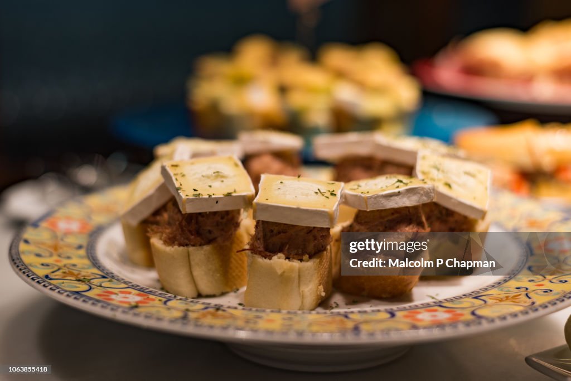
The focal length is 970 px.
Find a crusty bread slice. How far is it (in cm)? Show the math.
Location: (202, 266)
Edge pixels: (156, 269), (245, 261)
Span in the image = √((245 - 156)² + (269 - 261)²) = 89 px
Physical span ≈ 4.8 cm
Distance = focal length · physical span / span in the image = 970 · 4.8 / 89 = 52.3 cm
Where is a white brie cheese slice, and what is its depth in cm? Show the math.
Location: (208, 183)
Edge pixels: (163, 176), (253, 189)
Span in the image = √((253 - 163)² + (189 - 176)²) = 91 px
Physical span ≈ 4.8 cm
Distance = focal length · physical span / span in the image = 970 · 4.8 / 91 = 51.2 cm
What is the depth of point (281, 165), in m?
0.609
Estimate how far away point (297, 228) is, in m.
0.487
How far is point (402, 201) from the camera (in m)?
0.506
